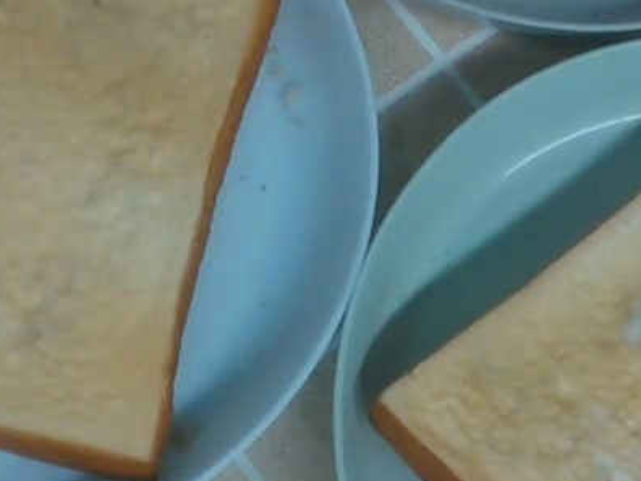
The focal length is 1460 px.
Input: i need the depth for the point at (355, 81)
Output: 334 mm
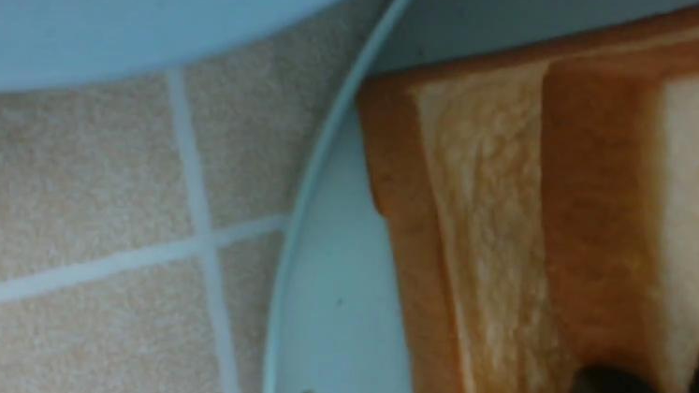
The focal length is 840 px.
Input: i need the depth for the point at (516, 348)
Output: 126 mm
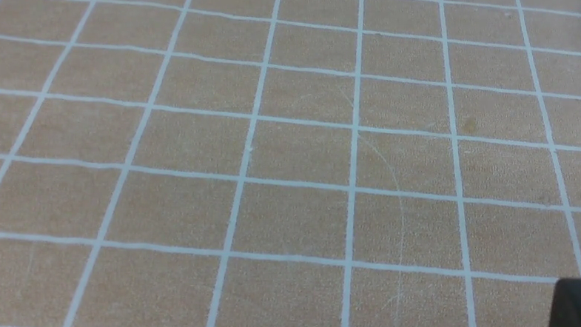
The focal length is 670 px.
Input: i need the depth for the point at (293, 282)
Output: 255 mm
